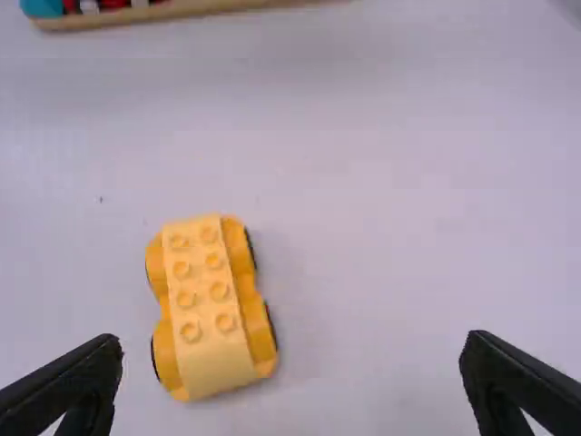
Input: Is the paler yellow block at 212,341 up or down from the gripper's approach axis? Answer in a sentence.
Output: Move the gripper down.
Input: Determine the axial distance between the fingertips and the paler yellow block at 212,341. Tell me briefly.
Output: Approximately 54 mm.
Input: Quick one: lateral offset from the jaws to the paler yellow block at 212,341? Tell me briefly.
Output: 37 mm to the left, roughly.
